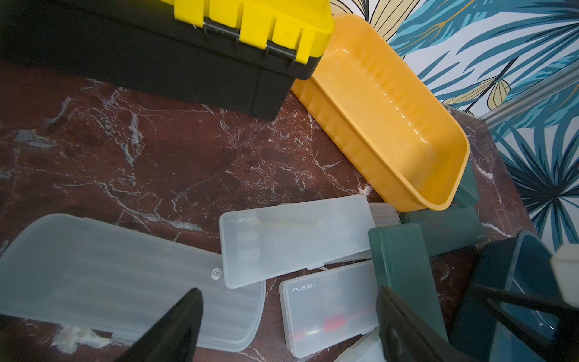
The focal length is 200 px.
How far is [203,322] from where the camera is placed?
192mm

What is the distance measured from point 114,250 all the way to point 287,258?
163 millimetres

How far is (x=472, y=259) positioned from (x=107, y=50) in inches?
25.07

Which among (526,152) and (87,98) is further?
(526,152)

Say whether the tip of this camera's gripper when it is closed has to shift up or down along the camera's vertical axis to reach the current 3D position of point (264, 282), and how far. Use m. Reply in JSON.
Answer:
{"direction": "down", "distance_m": 0.055}

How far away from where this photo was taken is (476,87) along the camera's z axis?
1.927 feet

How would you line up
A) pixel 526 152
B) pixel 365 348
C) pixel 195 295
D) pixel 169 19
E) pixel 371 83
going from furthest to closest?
pixel 526 152 → pixel 371 83 → pixel 365 348 → pixel 169 19 → pixel 195 295

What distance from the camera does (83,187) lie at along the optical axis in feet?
0.680

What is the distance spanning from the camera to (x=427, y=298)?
0.240m

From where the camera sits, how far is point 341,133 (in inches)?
12.70

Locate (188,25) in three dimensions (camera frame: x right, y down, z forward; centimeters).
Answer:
(-8.6, -12.4, 17.3)

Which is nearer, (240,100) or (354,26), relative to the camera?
(240,100)

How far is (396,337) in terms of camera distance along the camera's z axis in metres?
0.078

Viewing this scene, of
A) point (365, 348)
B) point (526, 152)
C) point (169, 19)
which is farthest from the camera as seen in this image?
point (526, 152)

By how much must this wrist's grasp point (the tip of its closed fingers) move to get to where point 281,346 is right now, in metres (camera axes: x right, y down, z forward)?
(-0.008, 0.121, 0.126)

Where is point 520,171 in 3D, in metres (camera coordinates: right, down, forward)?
(0.702, -0.023, 0.611)

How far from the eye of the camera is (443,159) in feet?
1.365

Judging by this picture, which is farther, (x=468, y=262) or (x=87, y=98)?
(x=468, y=262)

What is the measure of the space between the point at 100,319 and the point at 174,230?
0.086m

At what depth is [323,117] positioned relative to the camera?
0.333m

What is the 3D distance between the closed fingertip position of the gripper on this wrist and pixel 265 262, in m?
0.115

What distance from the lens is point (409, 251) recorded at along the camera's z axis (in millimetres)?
248

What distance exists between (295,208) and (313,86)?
0.183 meters

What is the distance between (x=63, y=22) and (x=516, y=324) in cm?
50.8

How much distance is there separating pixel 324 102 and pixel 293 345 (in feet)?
0.965

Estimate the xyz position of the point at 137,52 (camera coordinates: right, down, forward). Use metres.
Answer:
(-0.157, -0.124, 0.211)

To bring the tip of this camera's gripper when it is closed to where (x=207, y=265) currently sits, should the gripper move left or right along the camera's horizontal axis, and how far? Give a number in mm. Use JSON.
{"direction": "left", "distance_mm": 85}
